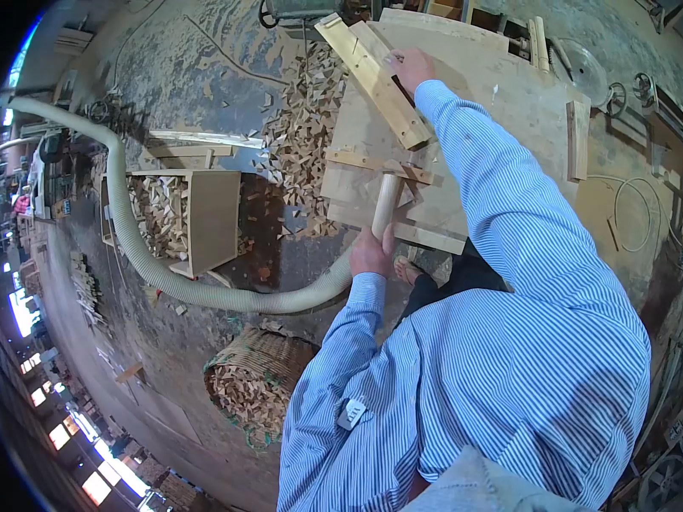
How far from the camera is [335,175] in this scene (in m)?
0.584

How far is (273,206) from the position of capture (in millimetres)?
1549

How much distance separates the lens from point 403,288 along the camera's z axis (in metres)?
1.545

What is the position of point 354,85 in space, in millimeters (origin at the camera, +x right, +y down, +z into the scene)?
(21, -398, 523)

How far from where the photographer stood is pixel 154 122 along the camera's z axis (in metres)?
1.736

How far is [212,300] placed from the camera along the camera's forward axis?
1.907 m

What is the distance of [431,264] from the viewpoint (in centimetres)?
141.8

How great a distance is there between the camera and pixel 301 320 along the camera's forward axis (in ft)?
5.716

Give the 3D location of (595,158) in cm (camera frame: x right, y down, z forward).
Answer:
(157.2, -63.4, 97.4)

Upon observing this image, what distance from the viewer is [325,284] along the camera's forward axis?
1.564 metres

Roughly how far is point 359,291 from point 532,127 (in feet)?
1.819

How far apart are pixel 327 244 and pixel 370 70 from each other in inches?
44.62

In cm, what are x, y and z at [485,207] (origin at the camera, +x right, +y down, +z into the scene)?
(18.2, -6.2, 29.5)

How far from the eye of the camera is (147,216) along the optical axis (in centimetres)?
128.0

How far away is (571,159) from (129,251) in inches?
73.89
